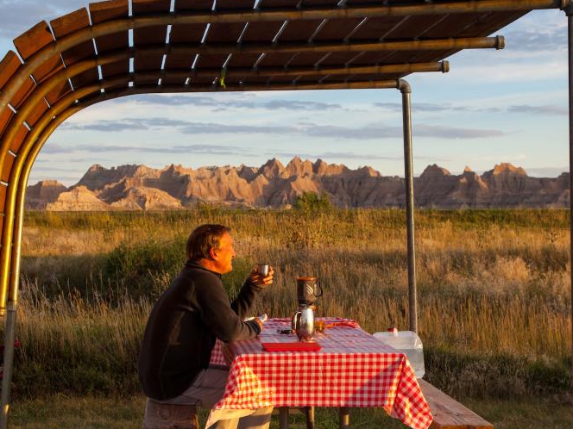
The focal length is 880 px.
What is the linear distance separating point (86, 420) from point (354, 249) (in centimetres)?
1131

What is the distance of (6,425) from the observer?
16.3 feet

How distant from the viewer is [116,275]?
13.9m

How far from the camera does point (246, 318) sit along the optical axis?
15.1ft

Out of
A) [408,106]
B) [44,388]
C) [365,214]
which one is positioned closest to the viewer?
[408,106]

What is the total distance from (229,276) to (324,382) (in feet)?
24.7

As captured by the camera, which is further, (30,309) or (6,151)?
(30,309)

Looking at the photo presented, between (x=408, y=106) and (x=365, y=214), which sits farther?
(x=365, y=214)

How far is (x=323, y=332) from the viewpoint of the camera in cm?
451

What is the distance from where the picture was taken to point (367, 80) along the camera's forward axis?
5457 mm

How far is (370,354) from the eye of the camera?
3.73m

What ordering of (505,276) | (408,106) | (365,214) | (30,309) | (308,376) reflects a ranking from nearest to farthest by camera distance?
(308,376), (408,106), (30,309), (505,276), (365,214)

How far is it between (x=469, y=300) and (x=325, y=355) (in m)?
7.34

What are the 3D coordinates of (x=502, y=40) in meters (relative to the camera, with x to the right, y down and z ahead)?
(1.12, -0.90, 4.56)

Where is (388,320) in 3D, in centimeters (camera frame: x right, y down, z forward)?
(108, 112, 927)

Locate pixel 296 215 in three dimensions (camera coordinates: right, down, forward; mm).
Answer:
(220, 29, 19487)

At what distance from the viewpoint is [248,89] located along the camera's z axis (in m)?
5.34

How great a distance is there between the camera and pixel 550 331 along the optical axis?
8.50m

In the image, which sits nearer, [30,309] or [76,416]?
[76,416]

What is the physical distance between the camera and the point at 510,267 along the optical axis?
14.2 meters

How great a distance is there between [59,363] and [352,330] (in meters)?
3.74

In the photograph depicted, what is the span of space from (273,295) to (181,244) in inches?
134

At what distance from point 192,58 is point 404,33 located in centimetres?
114
